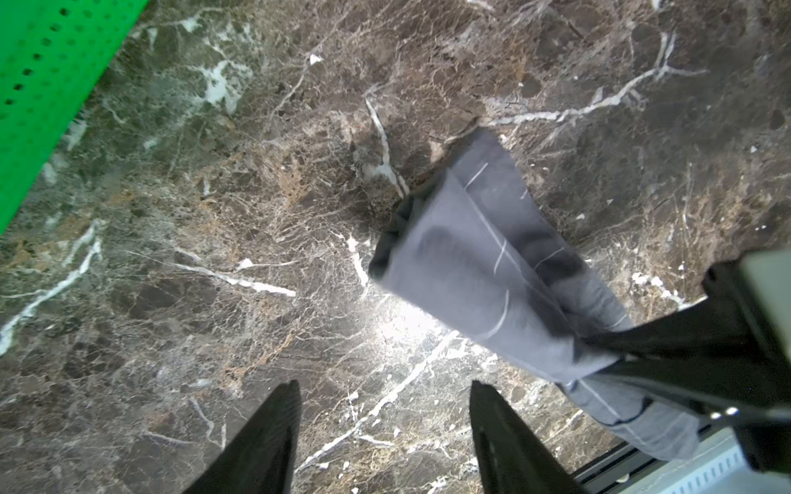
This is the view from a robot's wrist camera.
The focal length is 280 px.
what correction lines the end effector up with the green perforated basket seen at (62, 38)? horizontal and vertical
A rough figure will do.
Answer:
left: 146 mm, then up: 108 mm
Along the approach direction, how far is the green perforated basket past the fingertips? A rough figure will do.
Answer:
85 mm
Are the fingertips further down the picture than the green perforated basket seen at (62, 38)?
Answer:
yes
